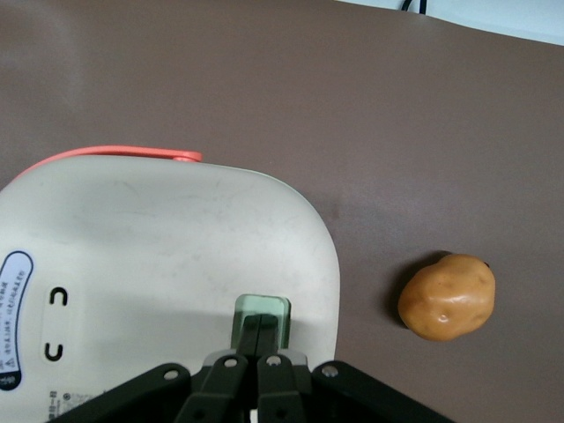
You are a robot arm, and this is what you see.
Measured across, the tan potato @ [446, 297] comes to 9.0 centimetres.
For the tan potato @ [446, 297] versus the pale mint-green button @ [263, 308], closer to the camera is the pale mint-green button.
